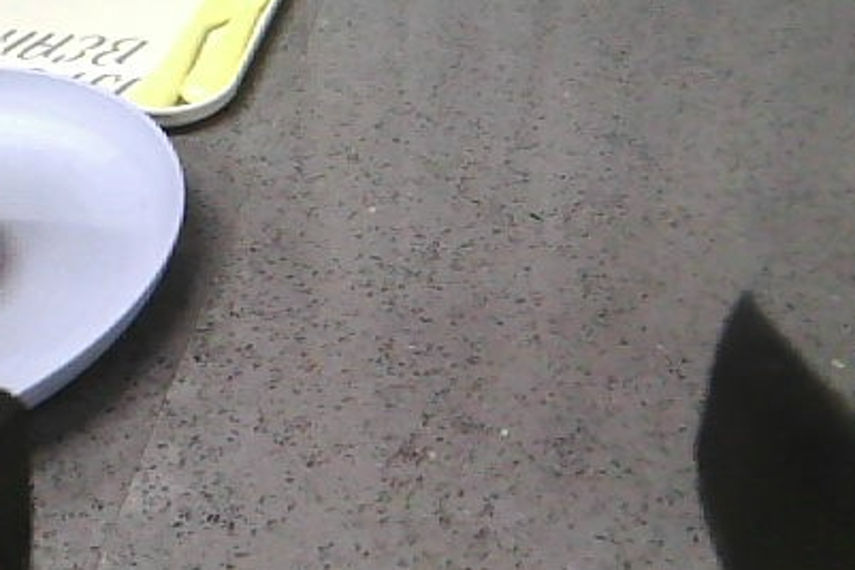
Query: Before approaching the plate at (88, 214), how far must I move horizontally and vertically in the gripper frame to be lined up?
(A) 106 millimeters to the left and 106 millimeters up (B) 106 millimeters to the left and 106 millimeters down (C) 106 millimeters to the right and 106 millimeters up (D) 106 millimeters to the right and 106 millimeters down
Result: B
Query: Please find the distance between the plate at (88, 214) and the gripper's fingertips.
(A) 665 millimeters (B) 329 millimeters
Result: B
